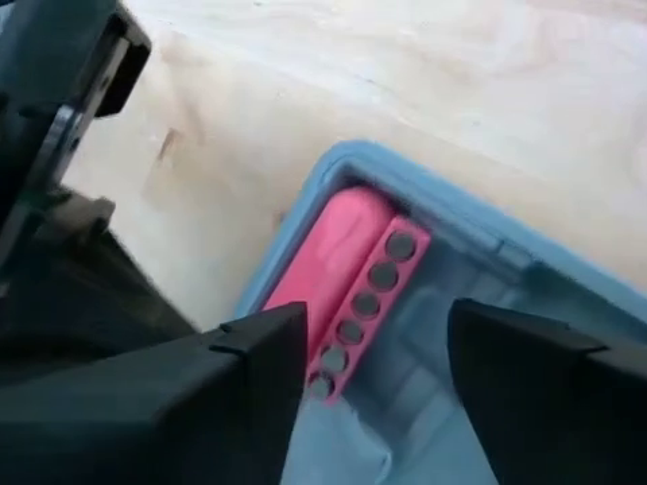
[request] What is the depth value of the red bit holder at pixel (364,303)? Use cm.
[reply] Maybe 12.4 cm.
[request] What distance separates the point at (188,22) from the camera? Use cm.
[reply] It's about 22.7 cm away.
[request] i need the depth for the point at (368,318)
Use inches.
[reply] It's about 4.8 in away.
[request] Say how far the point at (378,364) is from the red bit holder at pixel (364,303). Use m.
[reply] Somewhere around 0.022 m.
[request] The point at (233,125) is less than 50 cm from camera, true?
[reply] yes
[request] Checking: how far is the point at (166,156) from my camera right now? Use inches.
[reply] 8.6 in from the camera.
